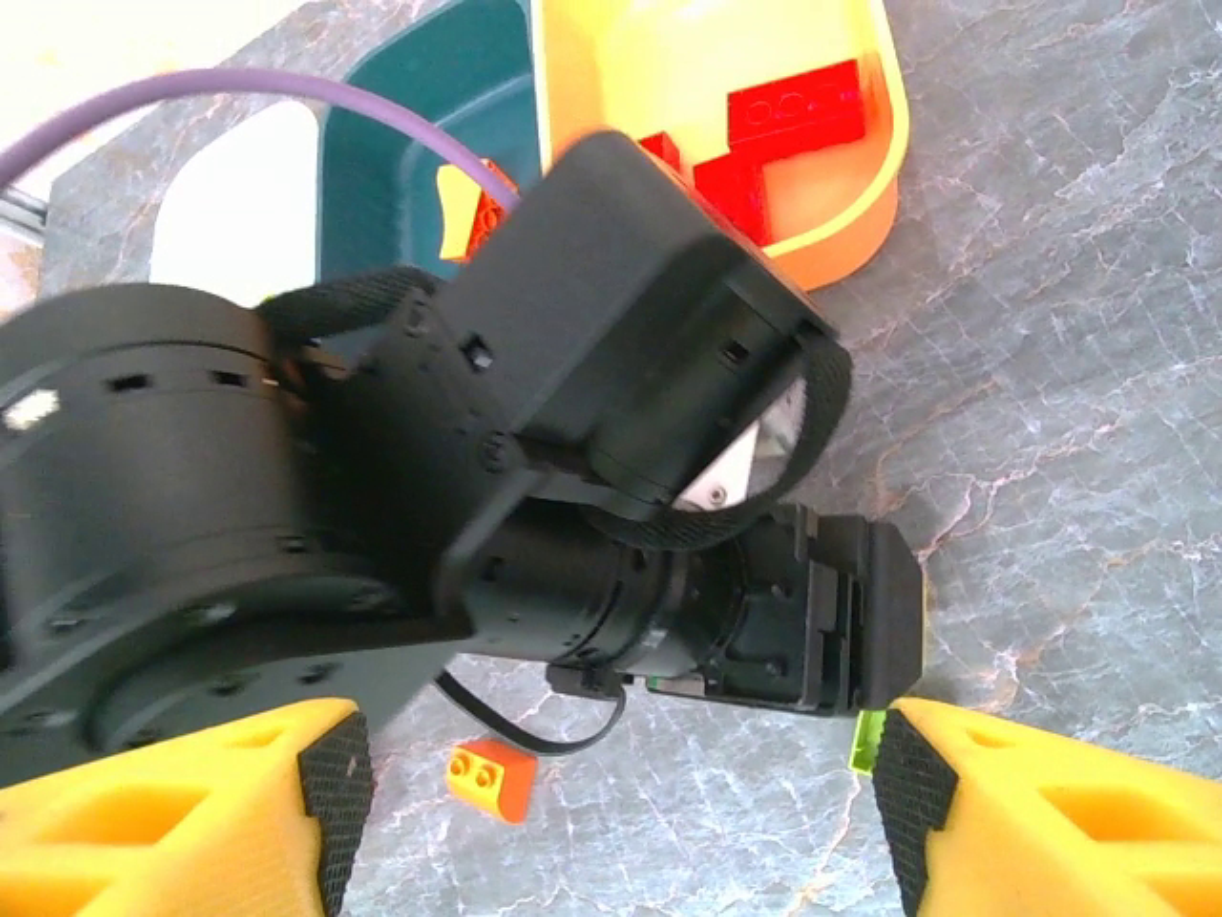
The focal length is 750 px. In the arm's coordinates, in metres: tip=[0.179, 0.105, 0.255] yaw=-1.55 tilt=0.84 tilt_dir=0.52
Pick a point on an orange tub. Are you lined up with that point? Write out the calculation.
Orange tub: pixel (642, 67)
Spot straight below the gripper: (863, 683)
Offset right in the image ≈ -0.113 m
Offset up in the image ≈ 0.338 m
Image right, in the arm's axes = (cos(yaw), sin(yaw)) = (cos(-1.55), sin(-1.55)) = (0.021, -1.000)
Image up, in the arm's axes = (-sin(yaw), cos(yaw)) = (1.000, 0.021)
Move = offset right · image right + offset up · image up = -0.113 · (0.021, -1.000) + 0.338 · (1.000, 0.021) = (0.336, 0.120) m
Target = tip + move = (0.179, 0.105) + (0.336, 0.120) = (0.515, 0.225) m
Length of the move = √(0.336² + 0.120²) = 0.357 m
Lined up (within 0.02 m)? 0.357 ≥ 0.02, so no
